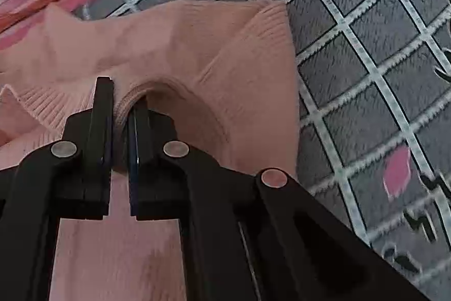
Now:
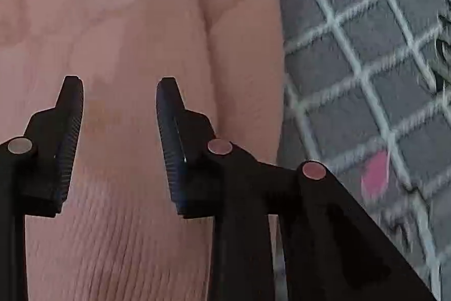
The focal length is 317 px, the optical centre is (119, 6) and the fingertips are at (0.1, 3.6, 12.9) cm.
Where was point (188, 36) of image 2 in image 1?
[204, 59]
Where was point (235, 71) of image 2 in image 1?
[250, 88]
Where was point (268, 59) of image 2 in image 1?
[282, 71]
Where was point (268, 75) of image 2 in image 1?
[282, 88]
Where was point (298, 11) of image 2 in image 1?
[307, 18]
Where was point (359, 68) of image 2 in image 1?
[373, 66]
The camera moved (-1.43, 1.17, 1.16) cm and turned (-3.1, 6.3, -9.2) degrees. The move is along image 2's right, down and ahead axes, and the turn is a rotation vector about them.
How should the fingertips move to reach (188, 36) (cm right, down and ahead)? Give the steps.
In image 1: (204, 59)
Lens distortion: small
With the camera's turn undone = (204, 59) rotated by (3.1, -6.3, 9.2) degrees = (159, 50)
Shift in x = 159 - 188 = -29 px
Pixels from centre = 159 - 119 = 40 px
Depth = (focal length · move right - pixels from centre · move ahead) / shift = (317 · (-1.43) - 40 · 1.16) / (-29) = (-453.31 - 46.4) / (-29) = -499.71 / (-29) = 17.2 cm
Right of the camera = (x - centre x) · depth / focal length = (188 - 119) · 17.2 / 317 = 3.7 cm
Down from the camera = (y - centre y) · depth / focal length = (36 - 6) · 17.2 / 317 = 1.6 cm
Offset = (right, down, depth) - fingertips = (3.7, 1.6, 17.2) - (0.1, 3.6, 12.9) = (3.6, -2.0, 4.3) cm
Between the fingers? no
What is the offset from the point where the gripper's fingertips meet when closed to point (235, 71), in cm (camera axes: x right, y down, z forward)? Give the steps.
In image 1: (250, 88)
Lens distortion: too large to triangulate
Depth by eye ≈ 16.0 cm
Right of the camera ≈ 6.2 cm
Down from the camera ≈ 3.5 cm
Offset = (right, down, depth) - fingertips = (6.2, 3.5, 16.0) - (0.1, 3.6, 12.9) = (6.1, -0.1, 3.1) cm
Between the fingers? no
